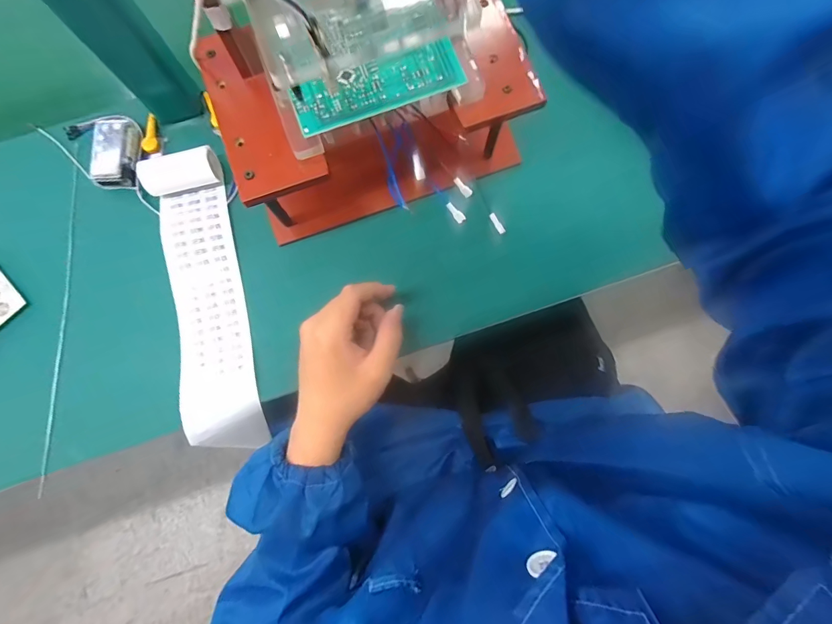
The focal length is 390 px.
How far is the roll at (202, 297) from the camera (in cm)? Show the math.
Opposite edges: (178, 151), (231, 448)
Physical size ≈ 28.6 cm
Size in pixels = √((231 - 178)² + (448 - 151)²) = 302 px
Distance = focal length × physical size / size in pixels = 390 × 28.6 / 302 = 36.9 cm
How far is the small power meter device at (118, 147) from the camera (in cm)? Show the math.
Opposite edges: (115, 116), (115, 187)
Physical size ≈ 7.3 cm
Size in pixels = 187 - 116 = 71 px
Distance = focal length × physical size / size in pixels = 390 × 7.3 / 71 = 40.1 cm
